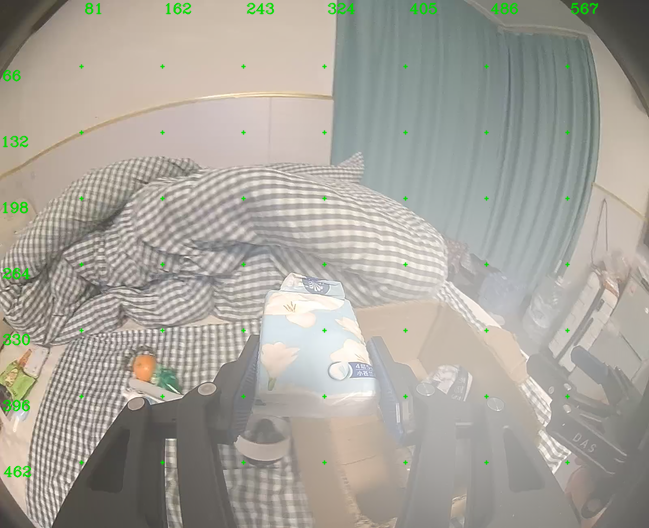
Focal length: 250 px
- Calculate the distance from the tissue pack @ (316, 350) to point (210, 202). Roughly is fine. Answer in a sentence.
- That's roughly 388 millimetres.
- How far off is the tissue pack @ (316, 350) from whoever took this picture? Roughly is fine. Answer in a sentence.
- Its depth is about 104 millimetres.
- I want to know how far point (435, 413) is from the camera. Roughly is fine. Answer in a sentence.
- I'd say 64 millimetres.
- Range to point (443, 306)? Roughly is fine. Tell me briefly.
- Depth: 373 millimetres.
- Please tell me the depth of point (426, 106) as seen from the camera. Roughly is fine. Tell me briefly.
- Maybe 1264 millimetres.
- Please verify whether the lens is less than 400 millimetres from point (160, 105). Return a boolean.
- False
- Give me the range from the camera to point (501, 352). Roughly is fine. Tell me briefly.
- Looks like 264 millimetres.
